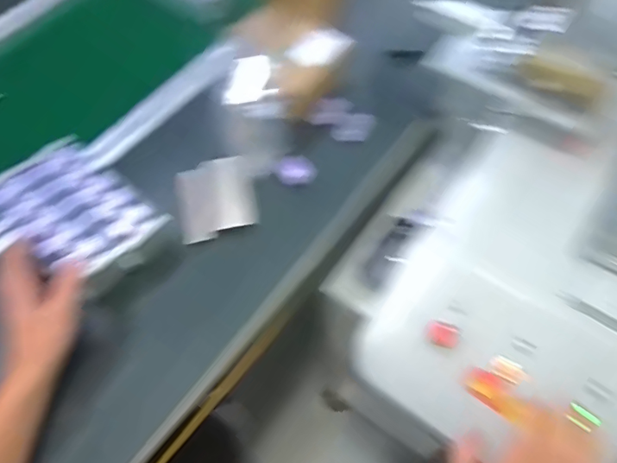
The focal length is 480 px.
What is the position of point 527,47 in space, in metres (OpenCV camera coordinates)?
(0.235, -0.198, 0.518)

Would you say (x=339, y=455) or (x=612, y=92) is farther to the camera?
(x=339, y=455)

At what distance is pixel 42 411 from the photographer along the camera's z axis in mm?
459

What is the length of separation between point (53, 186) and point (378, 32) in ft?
2.956

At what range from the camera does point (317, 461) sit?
108.7cm

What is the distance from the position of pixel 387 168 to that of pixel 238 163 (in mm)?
198

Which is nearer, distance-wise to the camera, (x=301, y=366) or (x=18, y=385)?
(x=18, y=385)

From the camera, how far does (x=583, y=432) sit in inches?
17.29

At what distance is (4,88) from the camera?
78.0 cm

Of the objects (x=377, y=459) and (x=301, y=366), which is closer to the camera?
(x=377, y=459)

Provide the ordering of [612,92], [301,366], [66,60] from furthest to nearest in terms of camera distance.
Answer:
[301,366], [66,60], [612,92]

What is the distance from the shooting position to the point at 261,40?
0.658 m

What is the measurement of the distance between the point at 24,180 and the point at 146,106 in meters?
0.199

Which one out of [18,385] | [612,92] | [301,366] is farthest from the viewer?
[301,366]

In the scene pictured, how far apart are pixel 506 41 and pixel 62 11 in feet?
2.275

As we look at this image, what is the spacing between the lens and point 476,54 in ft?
1.818

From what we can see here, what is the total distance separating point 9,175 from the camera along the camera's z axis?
555 mm

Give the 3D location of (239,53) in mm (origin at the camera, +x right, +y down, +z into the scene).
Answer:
(-95, -244, 657)

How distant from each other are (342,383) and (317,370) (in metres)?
0.066

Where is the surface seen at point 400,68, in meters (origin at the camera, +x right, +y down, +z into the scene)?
(0.137, -0.242, 0.715)

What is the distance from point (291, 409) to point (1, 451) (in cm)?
79.1

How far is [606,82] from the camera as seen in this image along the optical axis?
0.504m

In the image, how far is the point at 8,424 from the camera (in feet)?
1.391
